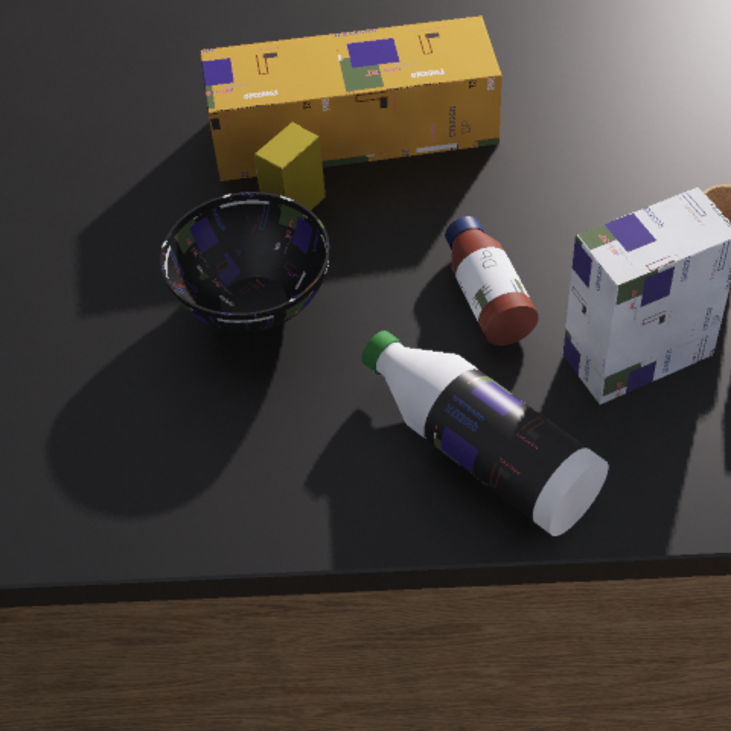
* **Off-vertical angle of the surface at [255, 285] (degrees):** 89 deg
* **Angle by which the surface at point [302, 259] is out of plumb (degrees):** 39 deg
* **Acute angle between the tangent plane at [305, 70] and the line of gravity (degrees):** 90 deg
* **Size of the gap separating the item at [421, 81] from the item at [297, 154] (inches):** 0.6in
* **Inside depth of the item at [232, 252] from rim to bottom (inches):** 2.3in
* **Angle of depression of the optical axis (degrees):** 52 deg
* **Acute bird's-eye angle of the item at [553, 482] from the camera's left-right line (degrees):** 45 deg
